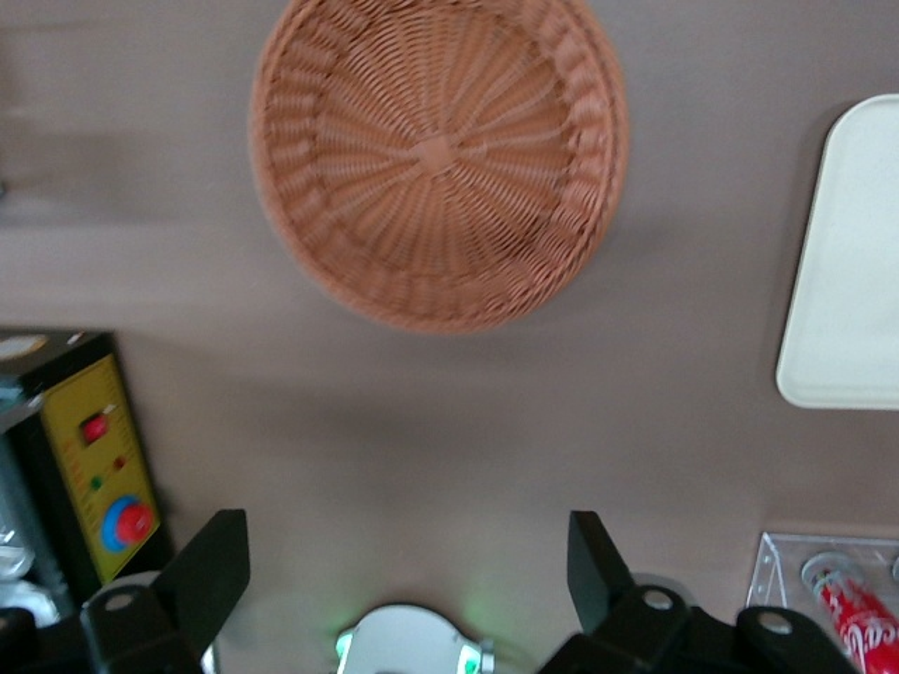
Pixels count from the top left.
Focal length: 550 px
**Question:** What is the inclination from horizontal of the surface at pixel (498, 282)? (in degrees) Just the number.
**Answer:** 53

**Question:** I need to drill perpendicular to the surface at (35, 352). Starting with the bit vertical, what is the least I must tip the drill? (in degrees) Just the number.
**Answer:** 88

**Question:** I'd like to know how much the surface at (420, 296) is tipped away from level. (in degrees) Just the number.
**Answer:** 51

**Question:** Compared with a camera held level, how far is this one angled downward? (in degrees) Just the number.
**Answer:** 67

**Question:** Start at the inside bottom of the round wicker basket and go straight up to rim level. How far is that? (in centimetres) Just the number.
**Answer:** 5

